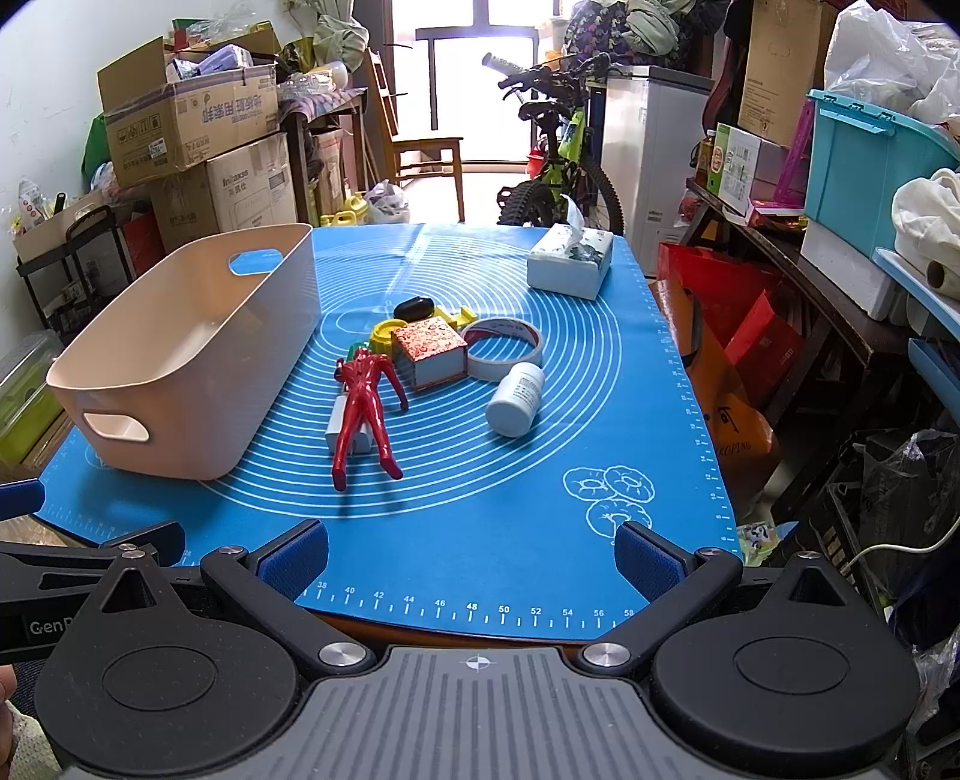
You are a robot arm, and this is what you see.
**Question:** Picture-wise, does getting the bicycle at (x=568, y=171) to the white bottle at (x=511, y=410) require moving it down or up?
**Answer:** Down.

**Question:** Does moving the tape roll at (x=495, y=326) to where the bicycle at (x=568, y=171) is mean moving it farther from the camera or closer to the camera?
**Answer:** Farther.

**Question:** Which is it for the bicycle at (x=568, y=171) to reach the red patterned box at (x=428, y=348): farther from the camera, or closer to it?
**Answer:** Closer.

**Question:** Fingers open to 69 mm. Is the white bottle at (x=511, y=410) too wide for them? Write 1 for yes and 0 for no.
**Answer:** 0

**Question:** For reaching the bicycle at (x=568, y=171), does the red patterned box at (x=428, y=348) go up or down in the picture?
**Answer:** Up.

**Question:** In the image, should the bicycle at (x=568, y=171) move up or down to reach the tape roll at (x=495, y=326)?
**Answer:** Down.

**Question:** In the wrist camera image, which vertical direction is the tissue pack at (x=564, y=266) from the white bottle at (x=511, y=410)? Reply with down or up.
**Answer:** Up.

